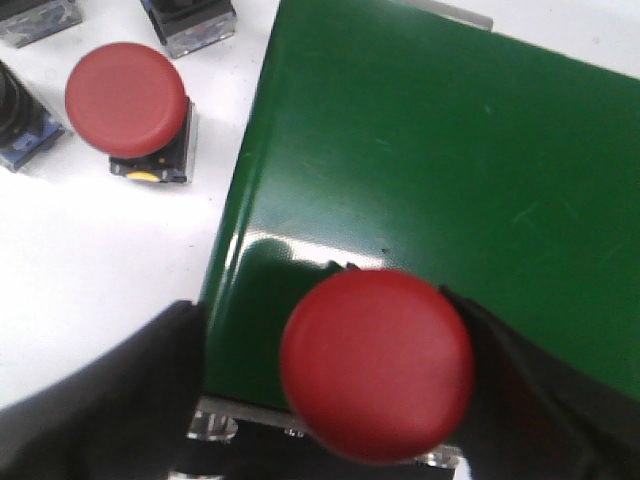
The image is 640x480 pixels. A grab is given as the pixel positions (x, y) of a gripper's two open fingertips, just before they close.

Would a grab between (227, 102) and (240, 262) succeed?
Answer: No

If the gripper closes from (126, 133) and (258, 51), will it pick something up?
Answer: No

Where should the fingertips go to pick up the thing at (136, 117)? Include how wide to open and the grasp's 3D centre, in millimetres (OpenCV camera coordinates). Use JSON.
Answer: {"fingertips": [[75, 168], [208, 78]], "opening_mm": 62, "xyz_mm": [-69, -37, 192]}

